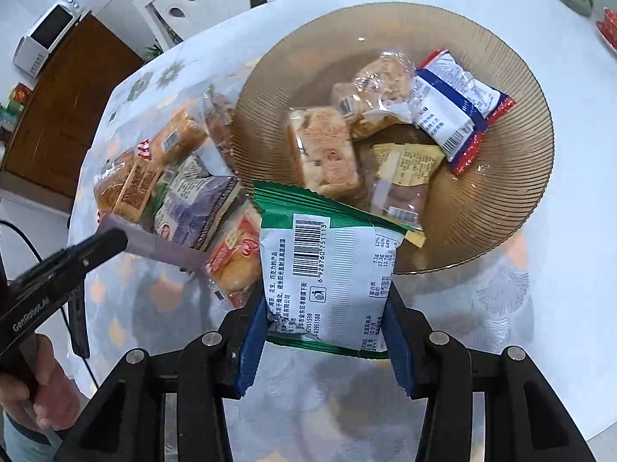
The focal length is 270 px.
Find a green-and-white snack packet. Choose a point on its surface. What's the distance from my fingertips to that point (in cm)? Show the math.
Where the fingertips would meet: at (322, 291), depth ≈ 12.9 cm
Green-and-white snack packet: at (328, 255), depth ≈ 10.0 cm
Ahead = object depth - fingertip depth = 10.0 - 12.9 = -2.9 cm
Right of the fingertips ≈ 0.2 cm
Down from the fingertips ≈ -2.3 cm
Distance = √(ahead² + right² + down²) = √((-2.9)² + 0.2² + (-2.3)²) = 3.7 cm
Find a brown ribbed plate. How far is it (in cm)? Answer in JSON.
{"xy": [473, 211], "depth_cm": 19.7}
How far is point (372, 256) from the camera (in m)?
0.100
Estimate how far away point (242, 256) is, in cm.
22.9
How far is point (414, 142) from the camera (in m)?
0.239
